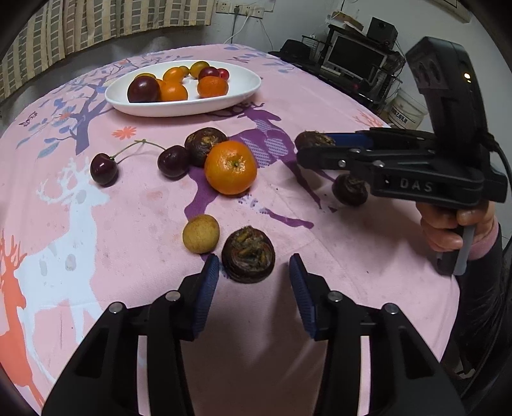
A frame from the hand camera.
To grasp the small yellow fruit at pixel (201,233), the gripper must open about 0.023 metres.
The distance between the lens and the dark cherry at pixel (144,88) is 0.161 metres.
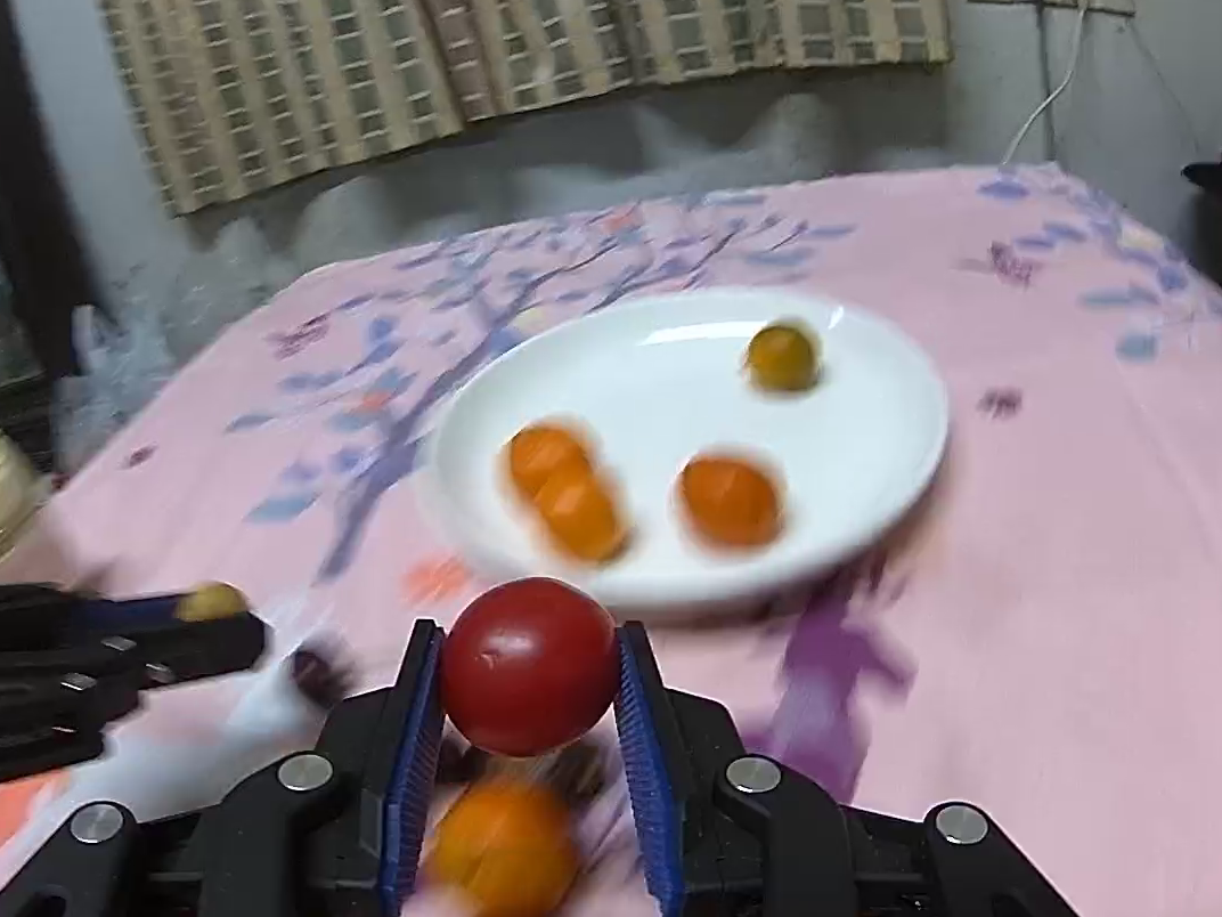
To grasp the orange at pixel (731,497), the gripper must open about 0.039 metres.
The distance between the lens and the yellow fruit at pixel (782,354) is 0.340 metres.
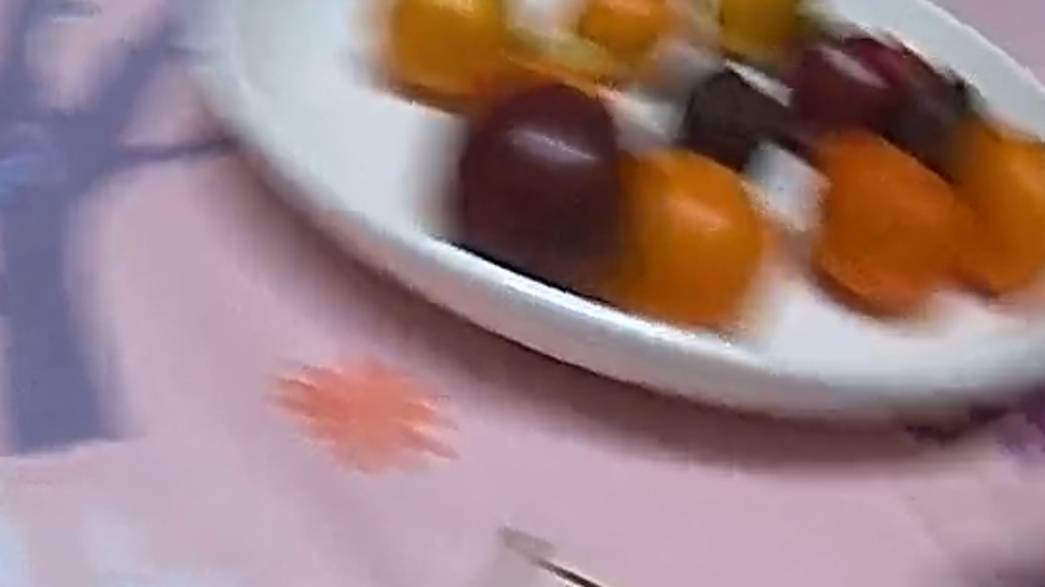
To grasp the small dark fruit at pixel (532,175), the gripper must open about 0.030 metres.
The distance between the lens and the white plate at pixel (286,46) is 0.292 metres.
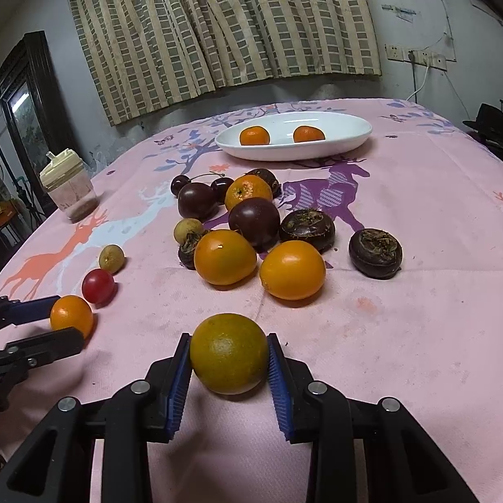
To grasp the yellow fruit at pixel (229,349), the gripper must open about 0.033 metres.
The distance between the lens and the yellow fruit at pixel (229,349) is 0.096 metres.
